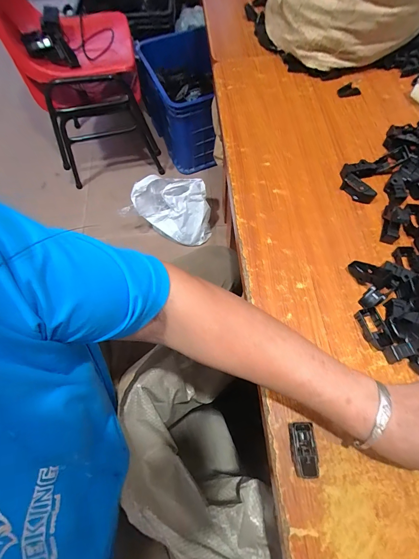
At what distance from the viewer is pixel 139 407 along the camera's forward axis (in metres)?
0.43

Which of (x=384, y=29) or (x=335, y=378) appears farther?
(x=384, y=29)

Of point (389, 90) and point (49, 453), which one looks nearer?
point (49, 453)

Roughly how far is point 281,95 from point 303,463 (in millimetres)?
617

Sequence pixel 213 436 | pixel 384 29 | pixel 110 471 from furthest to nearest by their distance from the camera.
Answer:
pixel 213 436
pixel 384 29
pixel 110 471

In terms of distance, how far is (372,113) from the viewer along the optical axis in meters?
0.55

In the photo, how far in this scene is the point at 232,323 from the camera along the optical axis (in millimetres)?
278

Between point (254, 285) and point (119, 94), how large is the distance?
0.91 m

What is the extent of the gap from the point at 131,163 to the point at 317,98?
914 mm

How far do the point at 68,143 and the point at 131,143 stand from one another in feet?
0.81

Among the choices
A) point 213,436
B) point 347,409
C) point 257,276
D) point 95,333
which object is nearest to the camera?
point 95,333

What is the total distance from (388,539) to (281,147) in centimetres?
52.9

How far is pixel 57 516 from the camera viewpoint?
0.25m

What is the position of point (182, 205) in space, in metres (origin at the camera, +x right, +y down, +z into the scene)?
(-0.092, -0.257, 1.056)

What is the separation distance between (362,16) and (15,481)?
0.77 m

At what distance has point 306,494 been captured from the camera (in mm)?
305

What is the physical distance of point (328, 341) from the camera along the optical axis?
1.222 ft

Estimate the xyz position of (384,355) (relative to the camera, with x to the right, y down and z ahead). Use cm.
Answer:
(20.8, 9.1, 36.3)

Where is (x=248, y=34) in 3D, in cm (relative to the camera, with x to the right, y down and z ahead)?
(9.1, -57.5, 71.8)

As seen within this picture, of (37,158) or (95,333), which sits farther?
(37,158)

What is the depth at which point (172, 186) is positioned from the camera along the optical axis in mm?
1029

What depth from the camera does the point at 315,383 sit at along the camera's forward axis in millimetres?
279

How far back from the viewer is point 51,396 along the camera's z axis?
0.794 ft
